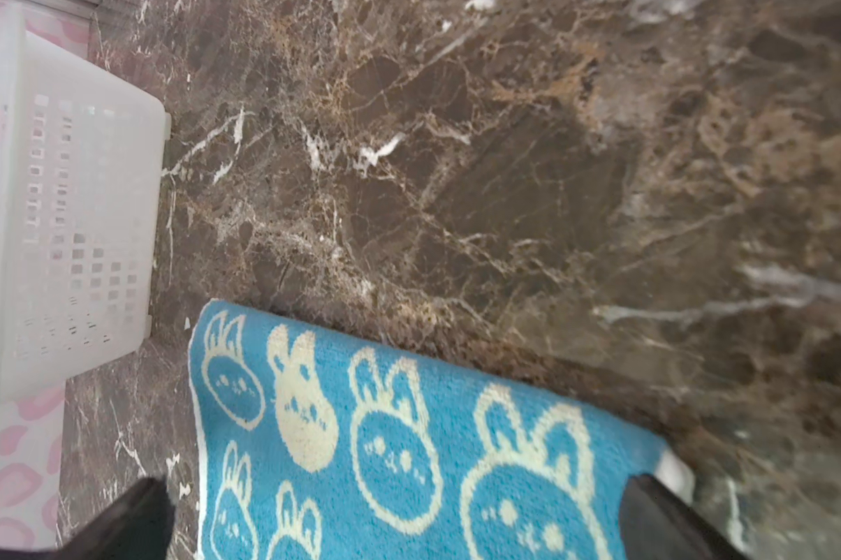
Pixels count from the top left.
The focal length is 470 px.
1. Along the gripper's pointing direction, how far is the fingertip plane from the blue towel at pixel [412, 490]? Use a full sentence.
Along the tool axis, the blue towel at pixel [412, 490] sits beyond the tool tip by 2.2 in.
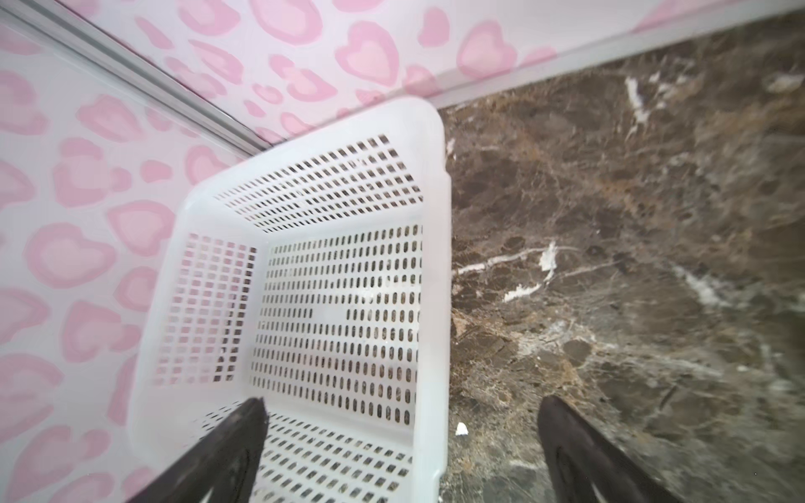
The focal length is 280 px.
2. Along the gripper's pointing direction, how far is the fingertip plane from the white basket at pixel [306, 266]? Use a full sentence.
Along the tool axis, the white basket at pixel [306, 266] sits beyond the tool tip by 9.9 in.
